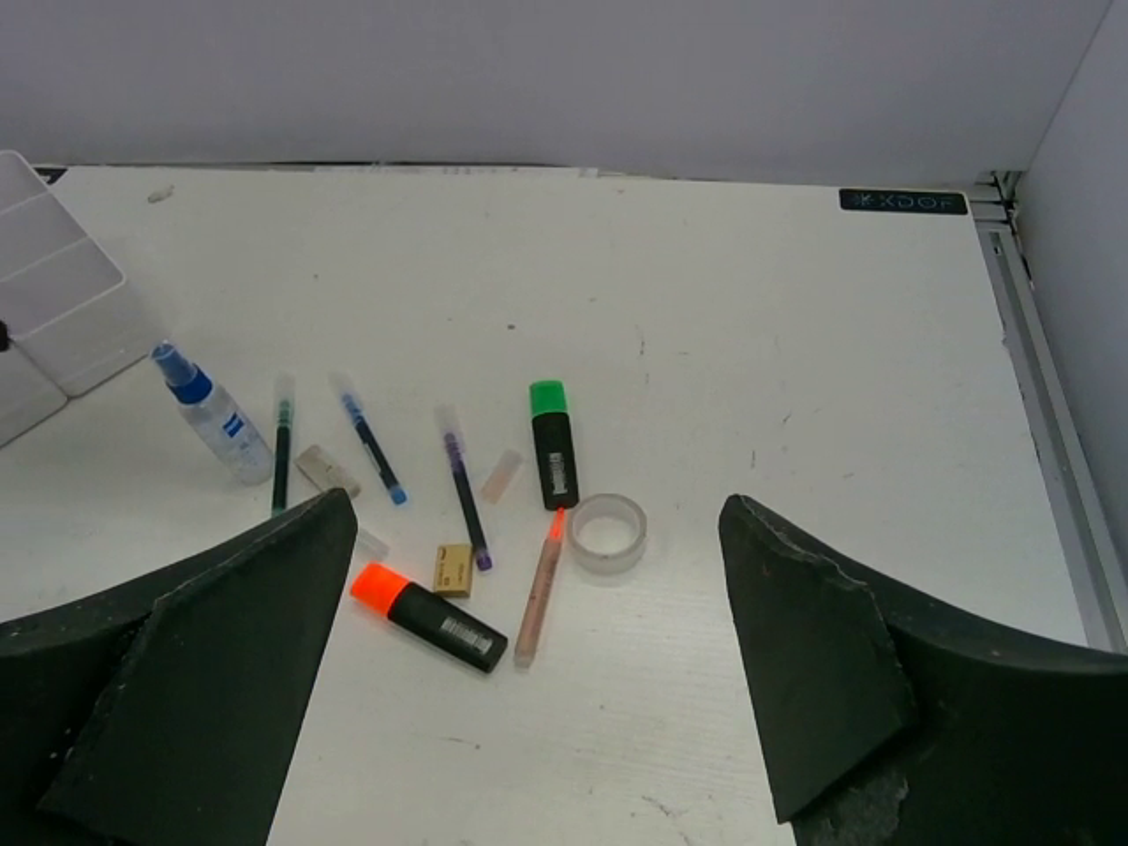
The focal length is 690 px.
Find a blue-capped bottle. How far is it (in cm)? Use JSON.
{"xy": [208, 409], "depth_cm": 44.5}
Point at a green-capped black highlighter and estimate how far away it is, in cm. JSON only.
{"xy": [547, 395], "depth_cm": 51.1}
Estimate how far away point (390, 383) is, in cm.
55.4
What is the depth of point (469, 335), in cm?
57.9
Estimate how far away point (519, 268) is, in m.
0.623
